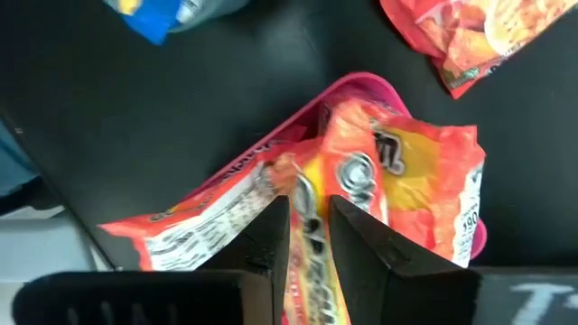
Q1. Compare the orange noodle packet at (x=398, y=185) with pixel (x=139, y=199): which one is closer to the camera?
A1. The nearer one is the orange noodle packet at (x=398, y=185).

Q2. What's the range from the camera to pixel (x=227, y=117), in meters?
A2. 0.232 m or so.

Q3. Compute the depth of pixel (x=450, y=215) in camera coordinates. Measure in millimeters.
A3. It's about 117 mm away.

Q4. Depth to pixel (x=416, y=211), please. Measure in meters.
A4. Somewhere near 0.118 m.

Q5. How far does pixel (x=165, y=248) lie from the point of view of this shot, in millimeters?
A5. About 160 mm from the camera.

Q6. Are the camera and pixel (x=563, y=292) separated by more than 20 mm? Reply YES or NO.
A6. YES

